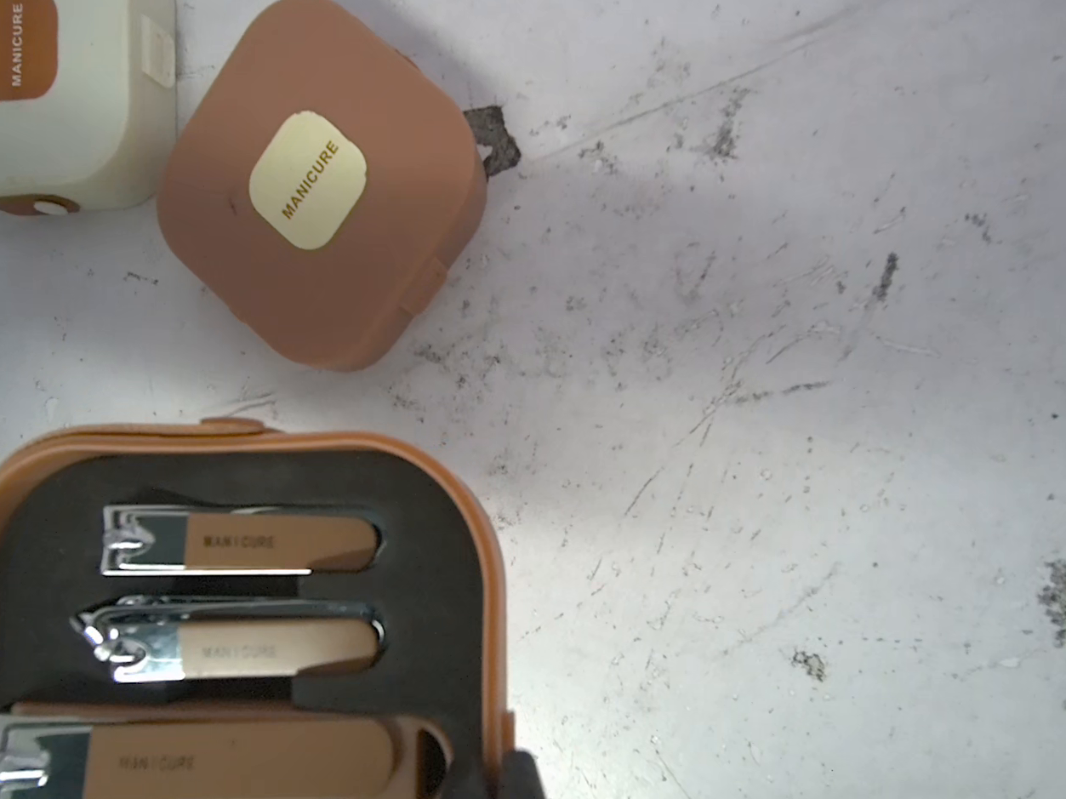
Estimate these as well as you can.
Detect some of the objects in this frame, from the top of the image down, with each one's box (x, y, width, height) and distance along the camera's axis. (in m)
1. metal nail file: [100, 505, 279, 71]; 0.097 m
2. metal nail file: [72, 596, 308, 86]; 0.096 m

